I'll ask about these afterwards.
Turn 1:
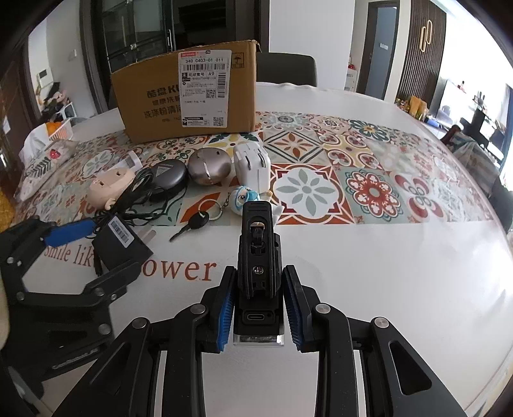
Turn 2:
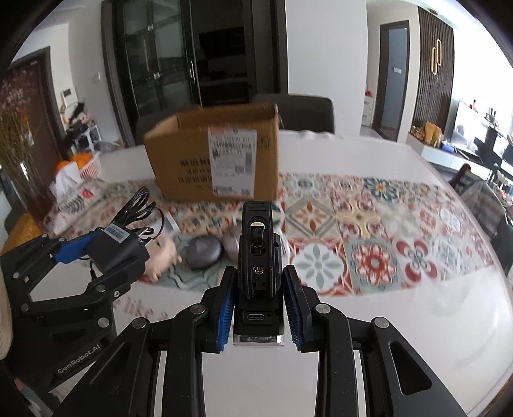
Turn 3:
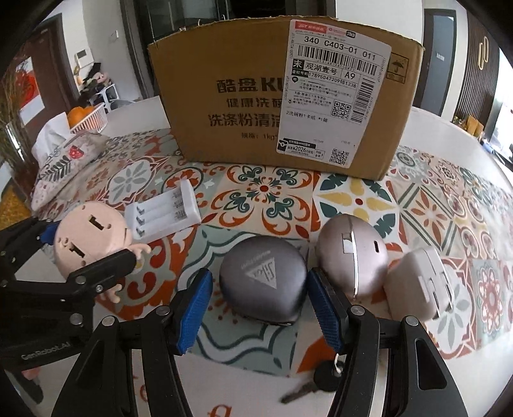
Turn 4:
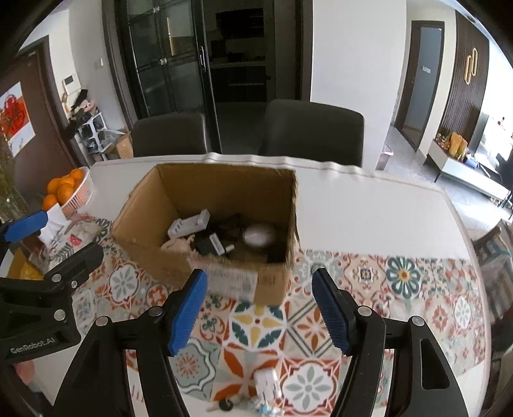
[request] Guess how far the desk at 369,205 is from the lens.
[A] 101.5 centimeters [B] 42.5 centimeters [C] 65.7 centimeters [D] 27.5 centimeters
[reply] [B]
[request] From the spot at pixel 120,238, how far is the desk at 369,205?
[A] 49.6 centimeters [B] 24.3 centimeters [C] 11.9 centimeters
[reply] [A]
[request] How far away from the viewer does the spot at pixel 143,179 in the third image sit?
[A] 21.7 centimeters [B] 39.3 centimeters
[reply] [A]
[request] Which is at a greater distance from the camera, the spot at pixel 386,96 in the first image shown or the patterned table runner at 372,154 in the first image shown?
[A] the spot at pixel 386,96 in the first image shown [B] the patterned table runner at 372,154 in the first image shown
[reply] [A]
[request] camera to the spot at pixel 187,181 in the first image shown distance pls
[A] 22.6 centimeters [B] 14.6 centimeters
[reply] [A]
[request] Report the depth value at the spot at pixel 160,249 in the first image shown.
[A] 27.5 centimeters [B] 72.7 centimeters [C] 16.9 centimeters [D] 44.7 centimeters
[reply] [C]
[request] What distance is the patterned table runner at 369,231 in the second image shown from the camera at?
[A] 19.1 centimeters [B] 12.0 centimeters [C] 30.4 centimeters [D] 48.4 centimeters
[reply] [C]
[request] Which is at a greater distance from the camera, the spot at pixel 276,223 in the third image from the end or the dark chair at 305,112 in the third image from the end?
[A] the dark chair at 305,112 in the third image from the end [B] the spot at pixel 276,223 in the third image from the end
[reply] [A]
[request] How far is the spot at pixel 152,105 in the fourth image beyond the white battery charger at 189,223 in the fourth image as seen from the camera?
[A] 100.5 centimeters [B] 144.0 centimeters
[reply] [A]
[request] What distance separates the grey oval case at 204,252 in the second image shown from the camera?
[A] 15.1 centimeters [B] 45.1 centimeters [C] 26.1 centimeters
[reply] [C]
